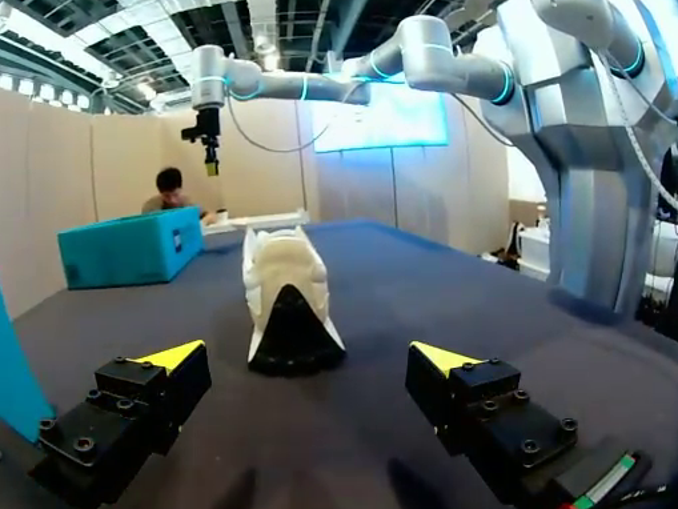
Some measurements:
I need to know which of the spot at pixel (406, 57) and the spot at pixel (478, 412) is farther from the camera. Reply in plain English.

The spot at pixel (406, 57) is more distant.

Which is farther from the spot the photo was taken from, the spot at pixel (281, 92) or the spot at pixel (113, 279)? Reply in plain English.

The farther one is the spot at pixel (281, 92).

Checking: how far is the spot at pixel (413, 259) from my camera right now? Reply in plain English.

Around 58.6 cm.

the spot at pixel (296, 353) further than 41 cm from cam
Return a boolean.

false

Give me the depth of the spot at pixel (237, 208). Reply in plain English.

247.2 cm.

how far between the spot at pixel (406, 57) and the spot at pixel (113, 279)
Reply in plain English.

I get 81.3 cm.

